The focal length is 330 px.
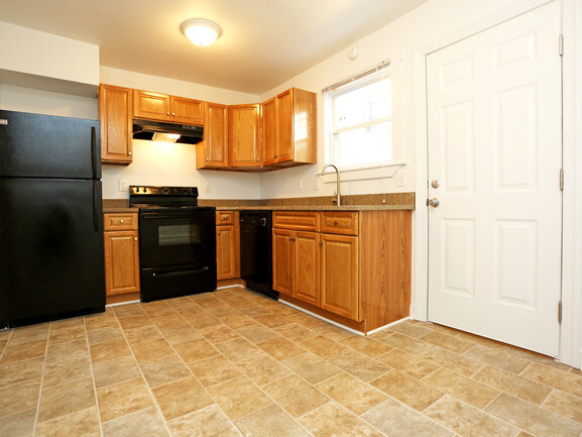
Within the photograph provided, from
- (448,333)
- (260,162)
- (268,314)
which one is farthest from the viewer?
(260,162)

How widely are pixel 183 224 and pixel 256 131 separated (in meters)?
1.51

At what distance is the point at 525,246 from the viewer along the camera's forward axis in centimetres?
206

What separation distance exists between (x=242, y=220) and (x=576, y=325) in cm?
301

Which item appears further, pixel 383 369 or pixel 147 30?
pixel 147 30

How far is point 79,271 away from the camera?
282cm

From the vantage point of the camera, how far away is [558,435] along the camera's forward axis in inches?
52.0

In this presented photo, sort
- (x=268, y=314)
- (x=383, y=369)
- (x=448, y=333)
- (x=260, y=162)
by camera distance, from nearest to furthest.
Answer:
(x=383, y=369) → (x=448, y=333) → (x=268, y=314) → (x=260, y=162)

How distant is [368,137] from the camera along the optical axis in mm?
3177

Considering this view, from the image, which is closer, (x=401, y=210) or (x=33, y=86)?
(x=401, y=210)

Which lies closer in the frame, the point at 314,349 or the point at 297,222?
the point at 314,349

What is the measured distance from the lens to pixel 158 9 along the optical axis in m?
2.61

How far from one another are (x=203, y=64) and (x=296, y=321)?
2.93 metres

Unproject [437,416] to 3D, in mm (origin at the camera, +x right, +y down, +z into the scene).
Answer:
(641, 868, 1443)

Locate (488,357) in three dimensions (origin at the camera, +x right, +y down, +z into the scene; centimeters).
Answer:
(120, 85, 200)

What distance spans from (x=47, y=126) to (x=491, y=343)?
373 centimetres

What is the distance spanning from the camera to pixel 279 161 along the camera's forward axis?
12.6ft

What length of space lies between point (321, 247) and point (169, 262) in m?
1.74

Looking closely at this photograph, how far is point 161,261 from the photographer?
3.42 m

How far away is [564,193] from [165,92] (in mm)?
4060

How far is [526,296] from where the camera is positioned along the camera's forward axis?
2066 millimetres

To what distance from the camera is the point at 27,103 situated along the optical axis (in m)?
3.28

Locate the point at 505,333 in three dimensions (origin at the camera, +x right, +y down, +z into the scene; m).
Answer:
(1.41, 0.75, 2.16)
